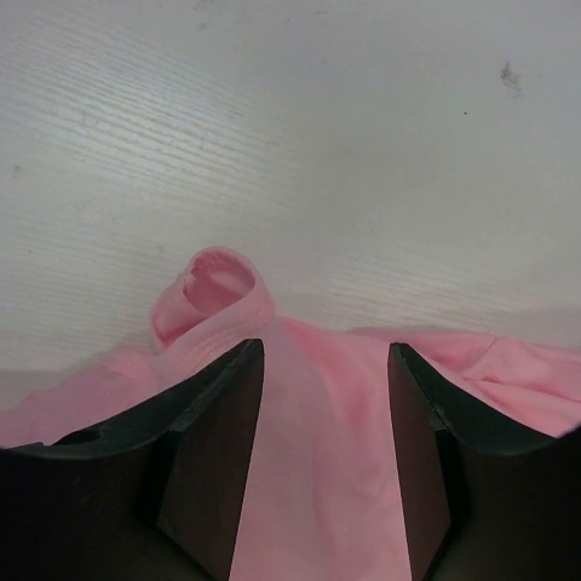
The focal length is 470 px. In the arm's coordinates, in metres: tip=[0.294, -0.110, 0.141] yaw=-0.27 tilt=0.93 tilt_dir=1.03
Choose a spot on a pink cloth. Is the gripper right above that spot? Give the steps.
Pink cloth: at (321, 511)
Going straight down, the gripper lands at: (263, 330)
Gap right in the image: about 0.034 m
Gap up in the image: about -0.103 m
Image right, in the arm's axes = (cos(yaw), sin(yaw)) = (cos(-0.27), sin(-0.27)) = (0.964, -0.267)
Image up, in the arm's axes = (-sin(yaw), cos(yaw)) = (0.267, 0.964)
Move = gap right * image right + gap up * image up = 0.034 * (0.964, -0.267) + (-0.103) * (0.267, 0.964) = (0.005, -0.108) m
New position = tip + move = (0.294, -0.110) + (0.005, -0.108) = (0.299, -0.218) m
Distance to move = sqrt(0.005^2 + (-0.108)^2) = 0.108 m
Lined up (within 0.02 m)? 0.108 >= 0.02, so no
